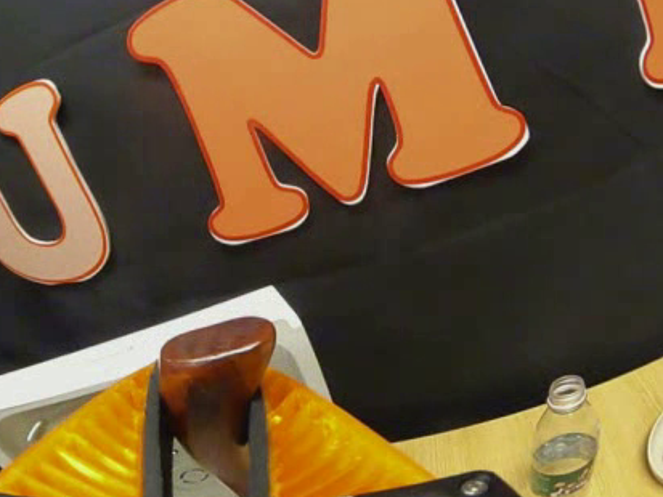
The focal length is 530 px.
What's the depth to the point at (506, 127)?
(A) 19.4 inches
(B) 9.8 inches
A

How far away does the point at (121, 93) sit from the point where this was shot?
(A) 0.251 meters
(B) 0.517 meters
B

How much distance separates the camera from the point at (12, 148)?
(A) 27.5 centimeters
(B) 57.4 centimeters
B

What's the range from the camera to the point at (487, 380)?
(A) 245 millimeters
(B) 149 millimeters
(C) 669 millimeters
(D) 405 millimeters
C

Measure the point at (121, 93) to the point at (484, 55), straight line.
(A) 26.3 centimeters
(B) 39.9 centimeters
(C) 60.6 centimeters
B

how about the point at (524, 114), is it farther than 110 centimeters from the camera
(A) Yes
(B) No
B

